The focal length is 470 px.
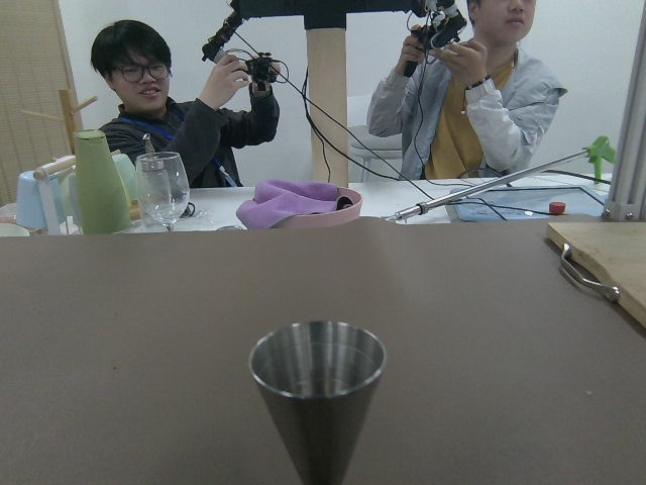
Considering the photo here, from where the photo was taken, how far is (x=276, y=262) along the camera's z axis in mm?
538

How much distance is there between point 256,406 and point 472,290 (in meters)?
0.243

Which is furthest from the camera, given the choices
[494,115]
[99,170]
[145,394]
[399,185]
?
[399,185]

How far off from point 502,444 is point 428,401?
0.052 meters

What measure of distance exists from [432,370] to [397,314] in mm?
83

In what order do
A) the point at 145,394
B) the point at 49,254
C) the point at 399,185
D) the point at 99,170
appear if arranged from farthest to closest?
the point at 399,185, the point at 99,170, the point at 49,254, the point at 145,394

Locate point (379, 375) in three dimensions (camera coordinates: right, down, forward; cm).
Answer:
(1.8, 4.2, 15.1)

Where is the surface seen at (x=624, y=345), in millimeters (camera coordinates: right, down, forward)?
(230, 76, 357)

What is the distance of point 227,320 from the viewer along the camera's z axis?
417mm

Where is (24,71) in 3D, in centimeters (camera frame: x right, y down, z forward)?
(-111.4, -64.9, 174.1)

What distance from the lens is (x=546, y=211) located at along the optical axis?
890mm

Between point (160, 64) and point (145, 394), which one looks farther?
point (160, 64)

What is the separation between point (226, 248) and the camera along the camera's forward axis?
1.920 feet

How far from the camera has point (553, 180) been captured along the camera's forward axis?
1.184 m

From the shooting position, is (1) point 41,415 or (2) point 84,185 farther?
(2) point 84,185

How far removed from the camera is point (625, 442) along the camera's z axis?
10.55 inches

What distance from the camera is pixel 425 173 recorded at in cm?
137.3

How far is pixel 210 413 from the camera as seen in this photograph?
305 mm

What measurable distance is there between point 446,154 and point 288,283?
96.5 cm

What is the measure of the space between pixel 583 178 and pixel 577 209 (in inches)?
14.46

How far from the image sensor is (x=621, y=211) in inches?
23.37

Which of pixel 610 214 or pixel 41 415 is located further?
pixel 610 214

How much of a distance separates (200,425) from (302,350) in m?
0.156
